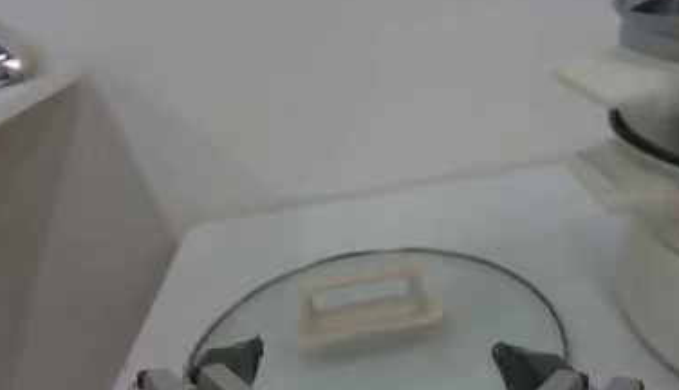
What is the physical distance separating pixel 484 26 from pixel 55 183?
523mm

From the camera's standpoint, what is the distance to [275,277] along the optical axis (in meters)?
0.561

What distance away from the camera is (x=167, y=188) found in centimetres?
71.0

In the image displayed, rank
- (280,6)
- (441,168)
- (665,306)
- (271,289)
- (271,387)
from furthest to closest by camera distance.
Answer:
(441,168), (280,6), (271,289), (271,387), (665,306)

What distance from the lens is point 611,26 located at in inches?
24.68

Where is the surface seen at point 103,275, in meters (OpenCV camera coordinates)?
(-0.298, 0.102, 0.758)

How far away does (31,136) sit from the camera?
0.685m

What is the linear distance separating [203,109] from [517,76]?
0.351 metres

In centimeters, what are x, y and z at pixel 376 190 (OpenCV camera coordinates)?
(4.4, -0.5, 69.9)

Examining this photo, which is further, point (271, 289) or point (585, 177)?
point (271, 289)

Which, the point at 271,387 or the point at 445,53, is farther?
the point at 445,53

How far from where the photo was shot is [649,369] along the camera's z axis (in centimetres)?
37.3

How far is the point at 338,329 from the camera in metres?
0.418

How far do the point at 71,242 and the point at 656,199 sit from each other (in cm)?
66.0

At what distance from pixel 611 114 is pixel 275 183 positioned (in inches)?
16.41

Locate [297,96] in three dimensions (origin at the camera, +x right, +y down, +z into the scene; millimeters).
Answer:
(-47, -109, 663)

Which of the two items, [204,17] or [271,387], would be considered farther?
[204,17]

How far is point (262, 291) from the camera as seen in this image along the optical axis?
0.536 meters

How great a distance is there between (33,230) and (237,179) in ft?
0.863

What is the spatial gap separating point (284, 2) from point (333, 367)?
38.2 cm

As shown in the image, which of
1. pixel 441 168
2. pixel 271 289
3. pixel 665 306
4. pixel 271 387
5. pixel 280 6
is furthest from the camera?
pixel 441 168

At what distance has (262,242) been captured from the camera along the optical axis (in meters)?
0.631

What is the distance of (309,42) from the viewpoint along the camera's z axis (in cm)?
64.0
